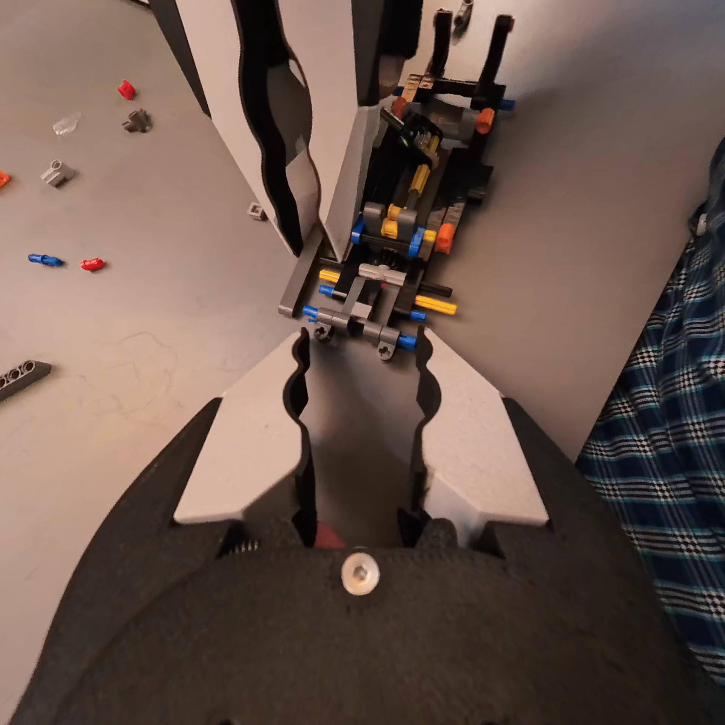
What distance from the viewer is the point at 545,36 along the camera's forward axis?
19.1 centimetres

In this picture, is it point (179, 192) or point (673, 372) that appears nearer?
point (673, 372)

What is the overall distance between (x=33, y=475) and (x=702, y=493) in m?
0.301

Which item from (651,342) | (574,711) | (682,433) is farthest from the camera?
(651,342)

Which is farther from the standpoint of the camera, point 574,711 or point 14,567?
point 14,567

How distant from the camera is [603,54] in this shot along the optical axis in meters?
0.184

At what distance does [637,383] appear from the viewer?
147 mm

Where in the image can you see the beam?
(300,286)

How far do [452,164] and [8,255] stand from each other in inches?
10.55

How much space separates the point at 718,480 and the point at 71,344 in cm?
30.1

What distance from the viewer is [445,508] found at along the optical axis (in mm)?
68

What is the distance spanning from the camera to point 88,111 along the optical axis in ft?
0.682

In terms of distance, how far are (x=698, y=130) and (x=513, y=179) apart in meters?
0.103

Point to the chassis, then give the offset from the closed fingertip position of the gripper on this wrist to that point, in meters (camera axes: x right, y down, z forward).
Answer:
(392,251), offset (0.015, -0.040, 0.001)

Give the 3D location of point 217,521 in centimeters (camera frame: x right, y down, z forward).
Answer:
(-2.9, 3.2, 6.1)

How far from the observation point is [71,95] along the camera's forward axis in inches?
8.36

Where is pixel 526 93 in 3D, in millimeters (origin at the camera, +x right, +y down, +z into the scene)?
(98, -161, 182)

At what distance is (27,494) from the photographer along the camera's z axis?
0.493 ft

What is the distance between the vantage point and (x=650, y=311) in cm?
14.7
